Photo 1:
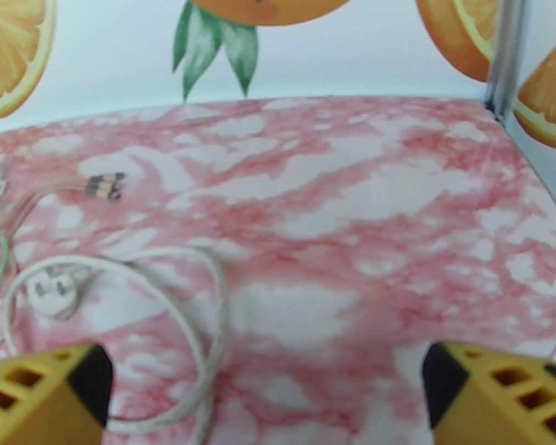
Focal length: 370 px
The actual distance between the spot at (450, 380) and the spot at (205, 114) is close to 37 cm.
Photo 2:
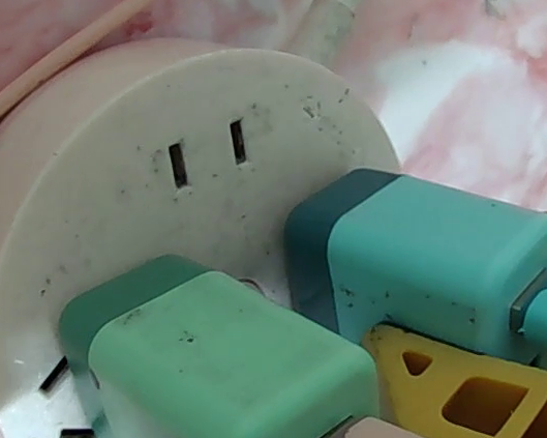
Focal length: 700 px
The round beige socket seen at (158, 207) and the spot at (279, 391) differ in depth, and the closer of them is the spot at (279, 391).
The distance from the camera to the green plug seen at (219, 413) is 8 cm.
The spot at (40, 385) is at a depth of 11 cm.
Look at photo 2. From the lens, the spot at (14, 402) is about 10 cm away.
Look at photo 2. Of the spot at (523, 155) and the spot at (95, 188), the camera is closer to the spot at (95, 188).
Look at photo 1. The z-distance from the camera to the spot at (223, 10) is 36 cm.
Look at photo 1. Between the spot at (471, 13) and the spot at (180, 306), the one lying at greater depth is the spot at (471, 13).
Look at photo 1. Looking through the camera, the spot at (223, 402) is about 18 cm away.
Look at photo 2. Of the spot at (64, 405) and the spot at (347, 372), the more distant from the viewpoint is the spot at (64, 405).
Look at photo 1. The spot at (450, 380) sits 8 cm from the camera.
